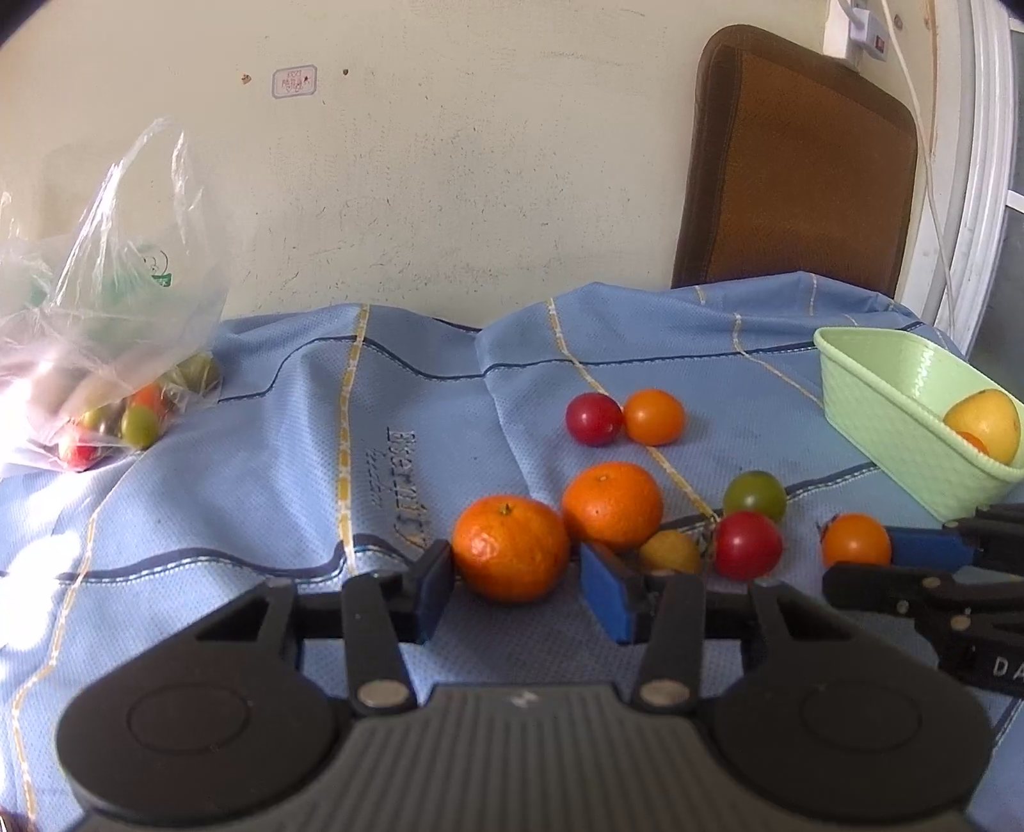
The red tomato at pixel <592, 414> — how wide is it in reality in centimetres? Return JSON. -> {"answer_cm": 2.8}
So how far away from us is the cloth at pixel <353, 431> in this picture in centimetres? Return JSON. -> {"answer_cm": 21.1}
